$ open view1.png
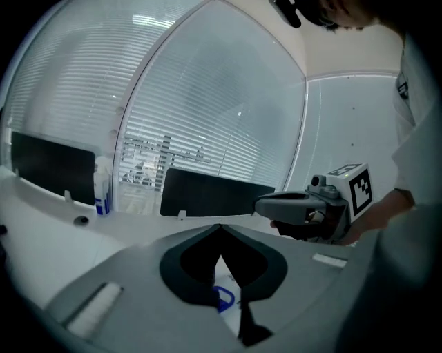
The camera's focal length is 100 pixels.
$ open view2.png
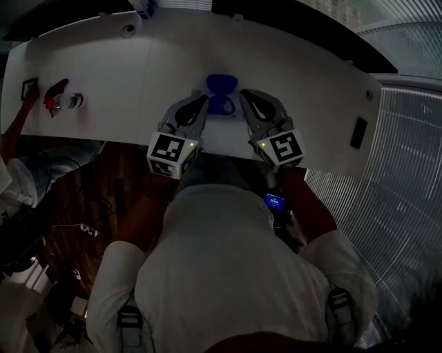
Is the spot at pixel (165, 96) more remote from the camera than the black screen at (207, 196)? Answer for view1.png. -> no
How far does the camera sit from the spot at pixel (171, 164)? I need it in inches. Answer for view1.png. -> That's 17.5 in.
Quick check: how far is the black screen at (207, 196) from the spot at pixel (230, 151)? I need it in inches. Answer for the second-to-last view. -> It's about 10.7 in.
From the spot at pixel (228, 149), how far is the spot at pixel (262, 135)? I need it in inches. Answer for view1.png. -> Roughly 10.5 in.
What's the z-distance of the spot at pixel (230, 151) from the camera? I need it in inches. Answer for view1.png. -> That's 22.1 in.
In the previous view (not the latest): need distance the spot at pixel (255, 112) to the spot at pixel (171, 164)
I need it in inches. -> roughly 21.9 in
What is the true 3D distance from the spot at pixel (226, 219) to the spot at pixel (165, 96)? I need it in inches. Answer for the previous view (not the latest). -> roughly 28.4 in
